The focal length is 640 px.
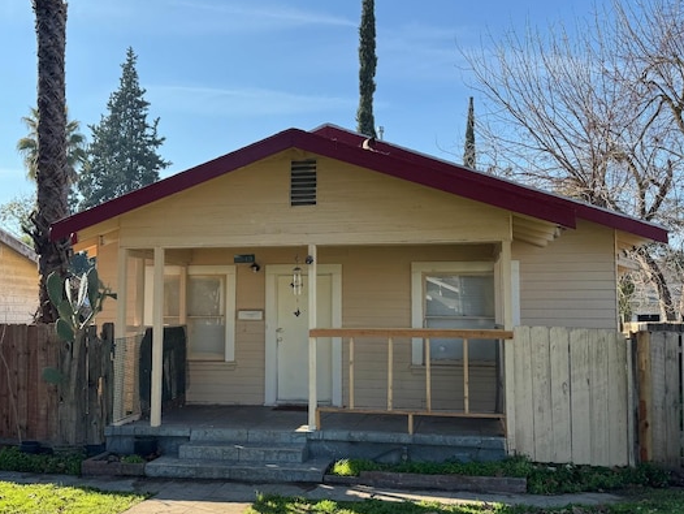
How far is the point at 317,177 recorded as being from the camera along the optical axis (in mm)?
7818

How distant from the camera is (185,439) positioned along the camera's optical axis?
25.6 feet

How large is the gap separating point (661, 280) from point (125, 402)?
10.9 meters

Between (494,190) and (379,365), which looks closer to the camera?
(494,190)

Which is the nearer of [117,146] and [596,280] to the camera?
[596,280]

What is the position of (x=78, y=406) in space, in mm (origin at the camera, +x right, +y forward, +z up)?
(-3299, 7920, -1873)

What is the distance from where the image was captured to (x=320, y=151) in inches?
296

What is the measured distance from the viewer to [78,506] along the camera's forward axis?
5.94m

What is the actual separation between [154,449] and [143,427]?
12.6 inches

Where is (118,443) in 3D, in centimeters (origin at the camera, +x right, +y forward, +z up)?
(-278, 790, -232)

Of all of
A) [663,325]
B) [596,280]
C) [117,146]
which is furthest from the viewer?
[117,146]

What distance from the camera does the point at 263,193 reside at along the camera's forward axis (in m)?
7.93

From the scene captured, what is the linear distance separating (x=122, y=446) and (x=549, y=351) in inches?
206

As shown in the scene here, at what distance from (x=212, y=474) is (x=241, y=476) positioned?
346 mm

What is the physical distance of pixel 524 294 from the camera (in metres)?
8.92

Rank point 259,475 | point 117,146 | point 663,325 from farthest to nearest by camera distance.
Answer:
point 117,146, point 663,325, point 259,475

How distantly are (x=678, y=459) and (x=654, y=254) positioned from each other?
7871mm

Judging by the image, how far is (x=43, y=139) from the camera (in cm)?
923

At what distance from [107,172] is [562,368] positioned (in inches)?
1591

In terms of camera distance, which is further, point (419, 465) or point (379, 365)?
point (379, 365)

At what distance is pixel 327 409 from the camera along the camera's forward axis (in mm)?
7507

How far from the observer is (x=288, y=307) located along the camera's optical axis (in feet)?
32.4

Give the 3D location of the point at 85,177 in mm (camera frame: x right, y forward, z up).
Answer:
(-17339, 42861, 5356)
